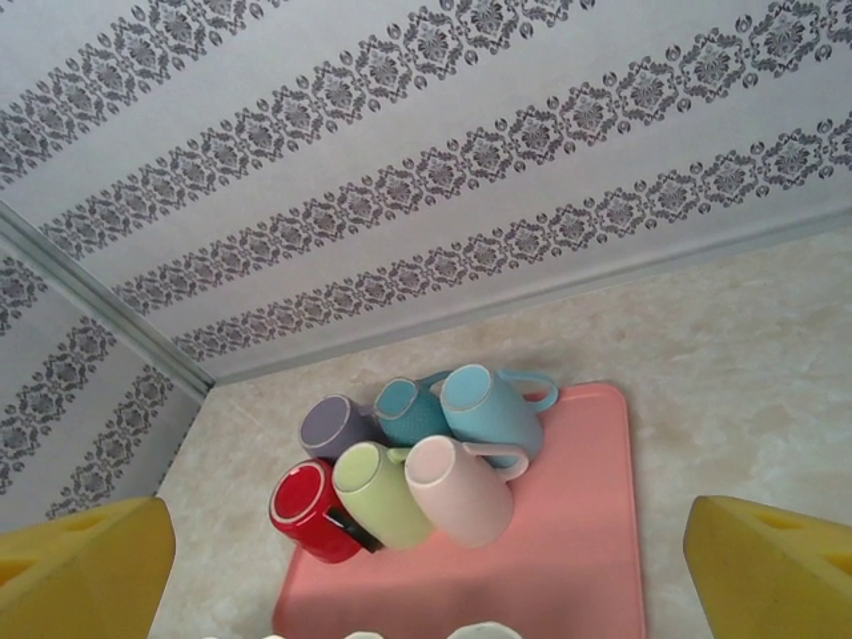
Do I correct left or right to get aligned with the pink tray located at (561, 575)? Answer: right
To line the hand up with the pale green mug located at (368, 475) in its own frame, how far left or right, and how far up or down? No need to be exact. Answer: left: 5 centimetres, then down: 27 centimetres
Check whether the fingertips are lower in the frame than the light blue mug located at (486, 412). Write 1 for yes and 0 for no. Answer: 1
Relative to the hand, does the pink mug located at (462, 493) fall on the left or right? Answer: right
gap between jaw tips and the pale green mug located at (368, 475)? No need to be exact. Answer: about 42 centimetres
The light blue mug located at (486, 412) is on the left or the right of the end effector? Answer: right
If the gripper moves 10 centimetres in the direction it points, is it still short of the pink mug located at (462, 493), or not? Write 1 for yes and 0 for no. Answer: 1
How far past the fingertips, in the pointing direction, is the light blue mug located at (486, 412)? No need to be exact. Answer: about 34 centimetres
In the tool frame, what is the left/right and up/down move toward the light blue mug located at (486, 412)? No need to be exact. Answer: right: 6 centimetres, then down: 22 centimetres
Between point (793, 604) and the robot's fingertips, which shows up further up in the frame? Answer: the robot's fingertips
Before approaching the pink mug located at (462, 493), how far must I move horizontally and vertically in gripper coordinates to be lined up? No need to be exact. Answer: right: 3 centimetres, then down: 26 centimetres
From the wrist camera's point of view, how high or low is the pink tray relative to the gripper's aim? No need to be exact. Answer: down: 32 centimetres
